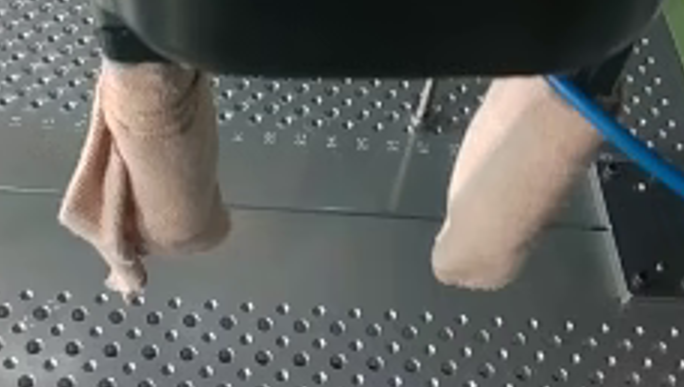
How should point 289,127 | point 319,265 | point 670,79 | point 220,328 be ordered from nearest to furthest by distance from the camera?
point 220,328 → point 319,265 → point 289,127 → point 670,79

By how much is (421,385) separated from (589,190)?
18.2 cm

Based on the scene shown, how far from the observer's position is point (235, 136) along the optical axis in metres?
0.575

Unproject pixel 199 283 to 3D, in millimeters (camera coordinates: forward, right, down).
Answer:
(506, -79, 50)

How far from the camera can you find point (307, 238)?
0.534 meters

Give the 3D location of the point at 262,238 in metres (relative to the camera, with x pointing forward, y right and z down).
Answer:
(0.530, -0.046, 0.026)

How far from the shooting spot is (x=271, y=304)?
1.653 ft

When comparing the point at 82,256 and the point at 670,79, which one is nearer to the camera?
the point at 82,256

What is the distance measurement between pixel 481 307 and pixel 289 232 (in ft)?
0.385

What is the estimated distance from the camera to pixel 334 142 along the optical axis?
0.582 m

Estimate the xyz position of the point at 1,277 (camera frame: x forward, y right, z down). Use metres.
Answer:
(0.492, -0.186, 0.046)

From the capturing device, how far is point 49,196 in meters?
0.528

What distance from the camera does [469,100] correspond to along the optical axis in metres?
0.620

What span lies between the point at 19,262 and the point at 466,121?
11.64 inches

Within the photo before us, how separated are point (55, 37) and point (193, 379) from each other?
27.2 cm

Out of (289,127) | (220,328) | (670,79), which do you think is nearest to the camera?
(220,328)

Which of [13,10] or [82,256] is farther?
[13,10]

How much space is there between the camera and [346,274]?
0.522 meters

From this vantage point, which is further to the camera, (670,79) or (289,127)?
(670,79)

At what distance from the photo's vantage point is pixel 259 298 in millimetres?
505

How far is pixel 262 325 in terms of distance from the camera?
1.640 ft

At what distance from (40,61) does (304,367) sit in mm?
277

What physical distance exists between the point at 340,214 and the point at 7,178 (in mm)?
200
